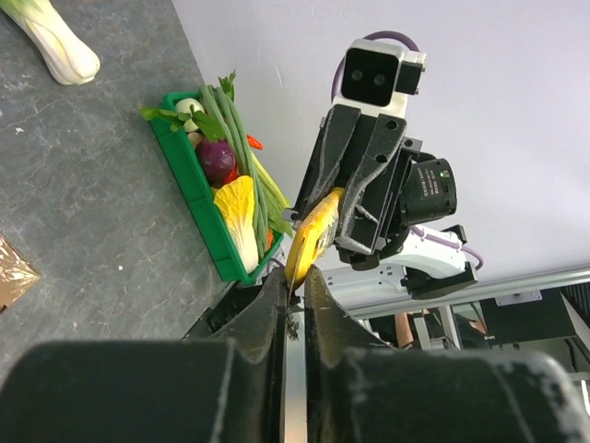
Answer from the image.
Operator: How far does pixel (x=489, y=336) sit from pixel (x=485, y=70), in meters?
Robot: That's roughly 0.746m.
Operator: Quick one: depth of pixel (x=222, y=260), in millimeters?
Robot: Somewhere near 696mm.
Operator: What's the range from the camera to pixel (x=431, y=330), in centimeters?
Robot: Somewhere near 112.3cm.
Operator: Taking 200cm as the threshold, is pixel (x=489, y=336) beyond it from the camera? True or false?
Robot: False
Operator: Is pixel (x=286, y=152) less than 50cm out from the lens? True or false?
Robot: False
